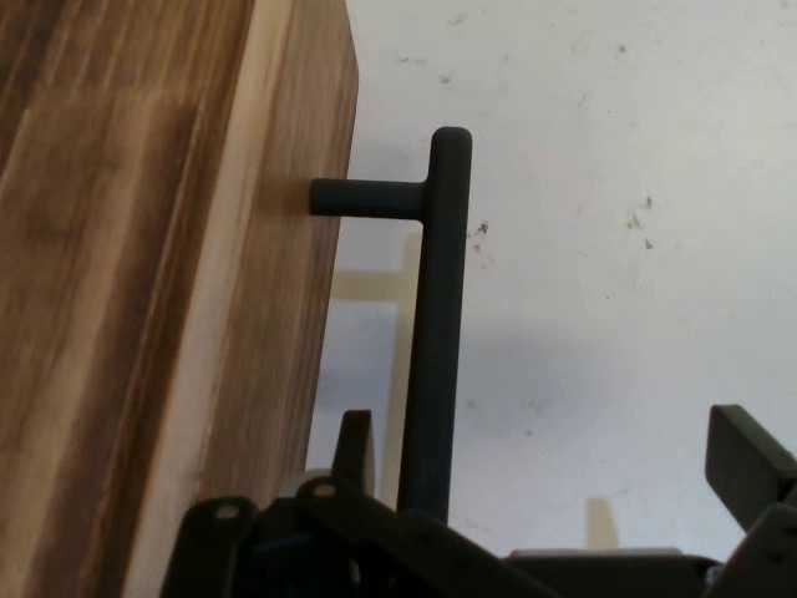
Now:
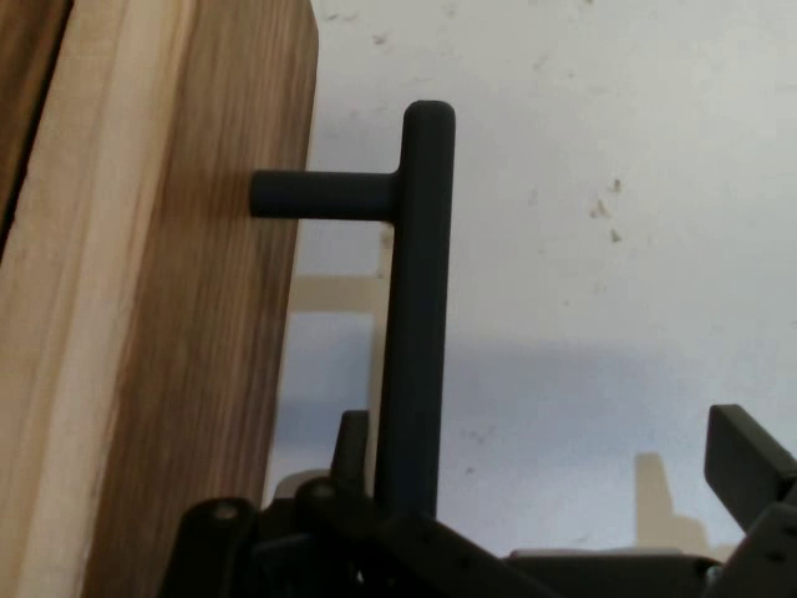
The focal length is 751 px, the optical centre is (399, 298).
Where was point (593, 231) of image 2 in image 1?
[630, 239]
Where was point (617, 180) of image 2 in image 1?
[650, 198]
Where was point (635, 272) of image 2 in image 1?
[666, 273]
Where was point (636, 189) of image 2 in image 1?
[667, 206]
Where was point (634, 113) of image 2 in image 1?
[664, 144]
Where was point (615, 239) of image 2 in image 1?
[649, 247]
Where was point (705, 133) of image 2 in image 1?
[724, 161]
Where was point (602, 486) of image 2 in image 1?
[638, 446]
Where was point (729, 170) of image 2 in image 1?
[744, 191]
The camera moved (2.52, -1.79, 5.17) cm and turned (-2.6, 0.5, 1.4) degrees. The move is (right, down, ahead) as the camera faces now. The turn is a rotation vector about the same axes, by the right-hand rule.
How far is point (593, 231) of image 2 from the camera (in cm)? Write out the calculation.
Same point in image 1: (630, 239)
Lens distortion: small
Without the rotation = (630, 239) rotated by (2.6, -0.5, -1.4) degrees = (622, 199)
Shift in y = 199 − 231 = -32 px
Pixels from centre = 199 − 298 = -99 px
Depth = (focal length × move down − pixels from centre × move ahead) ÷ shift = (751 × (-1.79) − (-99) × 5.17) ÷ (-32) = (-1344.29 − (-511.83)) ÷ (-32) = -832.46 ÷ (-32) = 26.0 cm
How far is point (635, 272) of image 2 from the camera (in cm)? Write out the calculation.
Same point in image 1: (666, 273)
Lens distortion: small
Without the rotation = (666, 273) rotated by (2.6, -0.5, -1.4) degrees = (658, 232)
Shift in y = 232 − 272 = -40 px
Pixels from centre = 232 − 298 = -66 px
Depth = (focal length × move down − pixels from centre × move ahead) ÷ shift = (751 × (-1.79) − (-66) × 5.17) ÷ (-40) = (-1344.29 − (-341.22)) ÷ (-40) = -1003.07 ÷ (-40) = 25.1 cm
